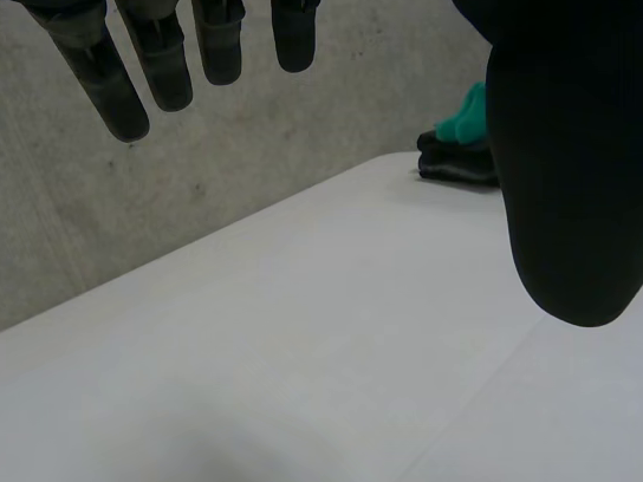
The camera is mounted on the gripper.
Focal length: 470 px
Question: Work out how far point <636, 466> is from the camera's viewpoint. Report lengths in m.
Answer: Point <636, 466> sits 0.210 m from the camera.

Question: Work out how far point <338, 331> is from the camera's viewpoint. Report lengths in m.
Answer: Point <338, 331> sits 0.373 m from the camera.

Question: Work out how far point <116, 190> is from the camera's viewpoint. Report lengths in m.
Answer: Point <116, 190> sits 0.648 m from the camera.

